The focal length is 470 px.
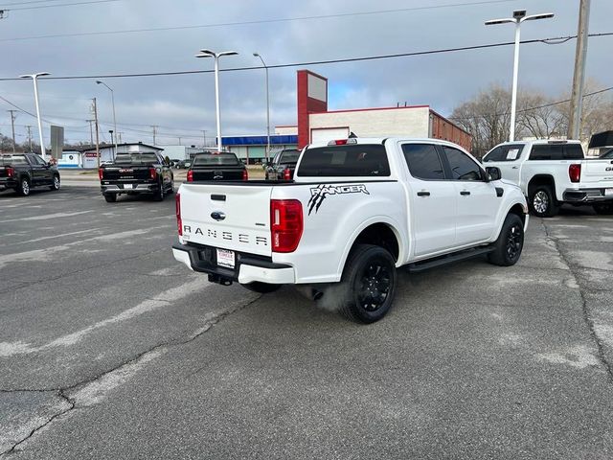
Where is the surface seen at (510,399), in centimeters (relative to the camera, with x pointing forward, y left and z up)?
(330, -143, -119)

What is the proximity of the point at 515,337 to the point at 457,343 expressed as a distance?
23.4 inches

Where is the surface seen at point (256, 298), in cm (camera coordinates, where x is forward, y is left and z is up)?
(564, 60, -82)

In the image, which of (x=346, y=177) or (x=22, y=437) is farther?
(x=346, y=177)

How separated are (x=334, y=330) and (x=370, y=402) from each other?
4.47 ft

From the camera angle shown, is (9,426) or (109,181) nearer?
(9,426)

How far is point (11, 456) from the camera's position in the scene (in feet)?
8.94

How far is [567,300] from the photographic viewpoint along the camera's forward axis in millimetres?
5457

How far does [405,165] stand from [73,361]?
379cm

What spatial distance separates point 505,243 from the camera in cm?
693

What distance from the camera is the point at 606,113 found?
57.7 m

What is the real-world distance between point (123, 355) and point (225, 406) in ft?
4.44

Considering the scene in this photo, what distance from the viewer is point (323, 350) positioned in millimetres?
4148

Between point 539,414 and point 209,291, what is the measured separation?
13.2 feet

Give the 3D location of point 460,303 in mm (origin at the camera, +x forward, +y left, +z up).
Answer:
(5410, -1767, -842)

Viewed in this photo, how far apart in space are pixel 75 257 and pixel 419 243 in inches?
235

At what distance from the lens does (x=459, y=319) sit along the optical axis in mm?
4875

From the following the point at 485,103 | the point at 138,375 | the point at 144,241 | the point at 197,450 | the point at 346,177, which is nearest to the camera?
the point at 197,450

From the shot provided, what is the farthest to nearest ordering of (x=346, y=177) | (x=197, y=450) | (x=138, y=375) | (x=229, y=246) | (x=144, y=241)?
(x=144, y=241), (x=346, y=177), (x=229, y=246), (x=138, y=375), (x=197, y=450)

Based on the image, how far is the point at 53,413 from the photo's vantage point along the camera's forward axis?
318cm

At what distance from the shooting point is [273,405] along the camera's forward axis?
325cm

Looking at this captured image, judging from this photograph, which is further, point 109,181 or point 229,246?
point 109,181

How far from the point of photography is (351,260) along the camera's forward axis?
4500 mm
